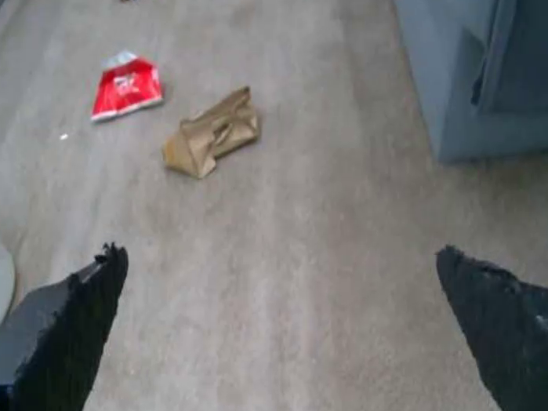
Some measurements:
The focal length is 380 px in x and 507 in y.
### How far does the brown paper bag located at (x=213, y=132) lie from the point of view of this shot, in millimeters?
677

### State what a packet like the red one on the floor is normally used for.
Holding a snack

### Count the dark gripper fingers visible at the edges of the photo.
There are two dark gripper fingers.

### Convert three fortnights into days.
Three fortnights are 42 days.

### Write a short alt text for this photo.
A robot gripper hovers over a floor with a crumpled brown paper item and a red packet lying on it.

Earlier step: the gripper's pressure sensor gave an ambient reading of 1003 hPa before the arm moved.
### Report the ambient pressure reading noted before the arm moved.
1003 hPa

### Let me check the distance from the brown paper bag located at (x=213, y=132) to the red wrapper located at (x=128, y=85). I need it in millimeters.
259

